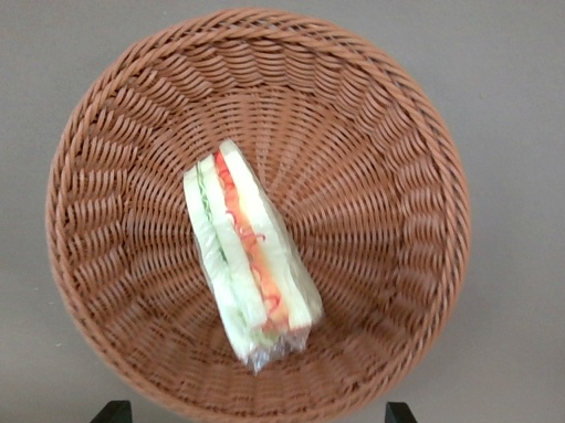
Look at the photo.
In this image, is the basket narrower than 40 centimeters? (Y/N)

Y

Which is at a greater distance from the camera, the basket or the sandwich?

The basket

